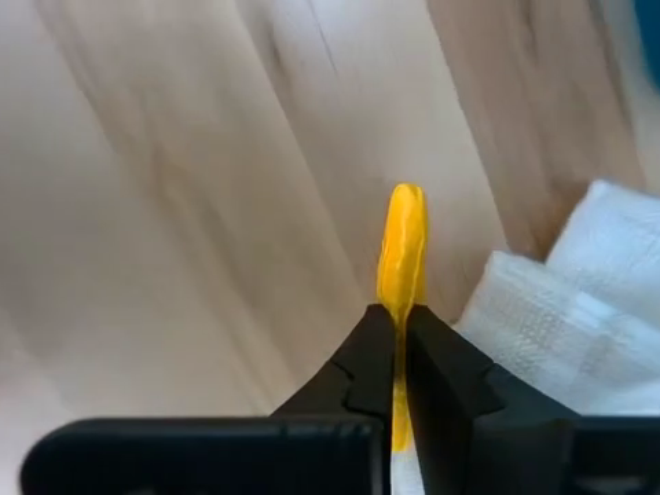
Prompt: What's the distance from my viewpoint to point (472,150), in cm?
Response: 11.9 centimeters

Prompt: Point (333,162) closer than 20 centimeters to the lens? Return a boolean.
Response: true

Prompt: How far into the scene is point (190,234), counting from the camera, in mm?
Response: 123 millimeters

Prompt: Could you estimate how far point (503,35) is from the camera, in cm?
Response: 11.3 centimeters

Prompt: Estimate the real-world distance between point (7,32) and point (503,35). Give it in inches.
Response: 4.8 inches

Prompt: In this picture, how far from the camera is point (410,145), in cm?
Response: 11.9 centimeters

